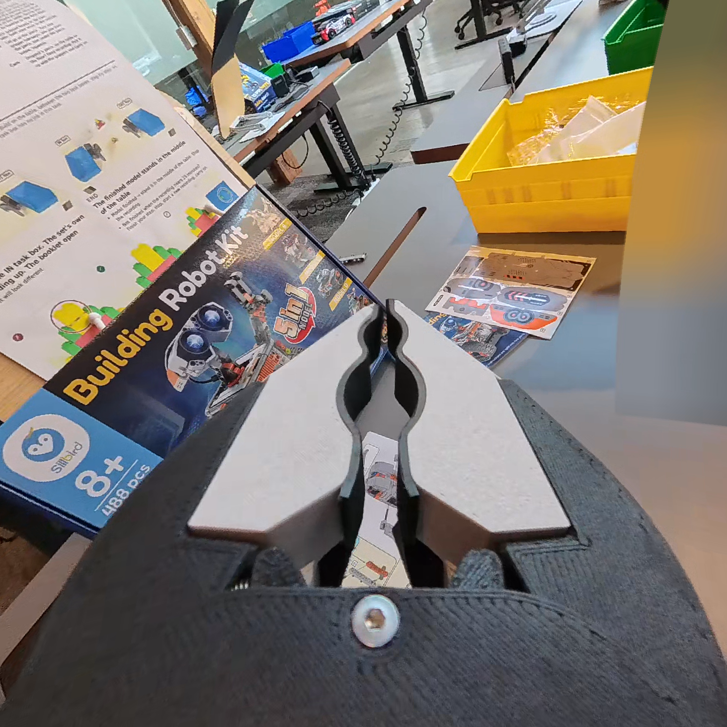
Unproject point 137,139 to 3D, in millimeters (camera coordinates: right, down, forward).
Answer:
(-224, -228, 407)

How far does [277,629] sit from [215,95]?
1.98 m

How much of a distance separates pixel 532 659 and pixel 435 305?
48.3cm

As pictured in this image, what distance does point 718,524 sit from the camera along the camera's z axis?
0.26 m

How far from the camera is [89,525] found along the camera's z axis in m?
0.31

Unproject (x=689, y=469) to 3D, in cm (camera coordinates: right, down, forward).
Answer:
(24.3, 7.7, 28.5)

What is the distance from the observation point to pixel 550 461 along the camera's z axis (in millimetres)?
74

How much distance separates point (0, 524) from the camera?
1486 mm

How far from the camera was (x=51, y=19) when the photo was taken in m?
0.38

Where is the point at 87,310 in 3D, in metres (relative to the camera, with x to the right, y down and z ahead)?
(-0.249, -0.051, 0.382)

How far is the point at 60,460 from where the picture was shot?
0.985 ft

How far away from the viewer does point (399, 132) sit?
291.7 centimetres

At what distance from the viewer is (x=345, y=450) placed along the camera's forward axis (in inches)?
3.14

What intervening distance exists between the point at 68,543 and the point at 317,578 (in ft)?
1.24

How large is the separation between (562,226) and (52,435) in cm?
55.6

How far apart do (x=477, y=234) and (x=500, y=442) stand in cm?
55.5

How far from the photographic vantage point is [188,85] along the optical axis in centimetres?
370.0

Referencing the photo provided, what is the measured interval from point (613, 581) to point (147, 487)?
0.253 ft
